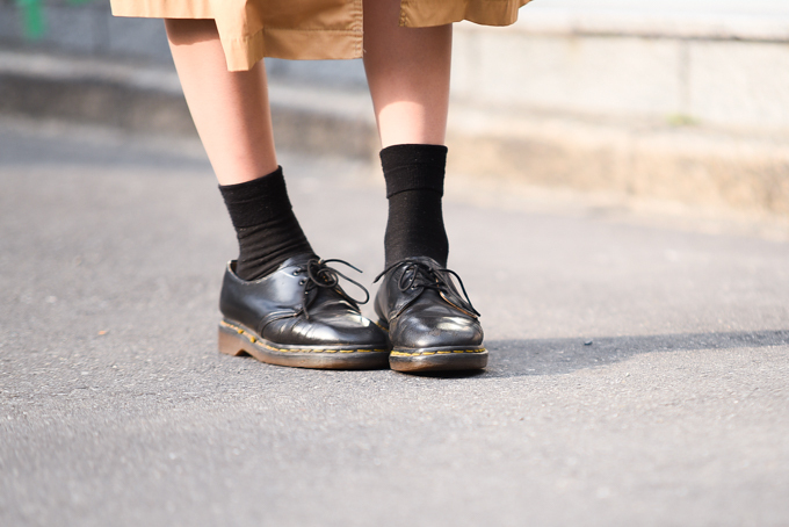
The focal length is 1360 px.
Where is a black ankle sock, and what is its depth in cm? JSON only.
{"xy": [414, 202], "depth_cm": 158.6}
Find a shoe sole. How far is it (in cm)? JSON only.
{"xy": [297, 353], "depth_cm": 157.0}
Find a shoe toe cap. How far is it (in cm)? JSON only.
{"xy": [435, 332], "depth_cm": 149.7}
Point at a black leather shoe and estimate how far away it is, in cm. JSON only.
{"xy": [298, 319], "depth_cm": 157.6}
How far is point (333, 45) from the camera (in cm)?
150.2
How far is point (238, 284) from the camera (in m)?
1.647
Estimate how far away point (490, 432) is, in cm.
134.2
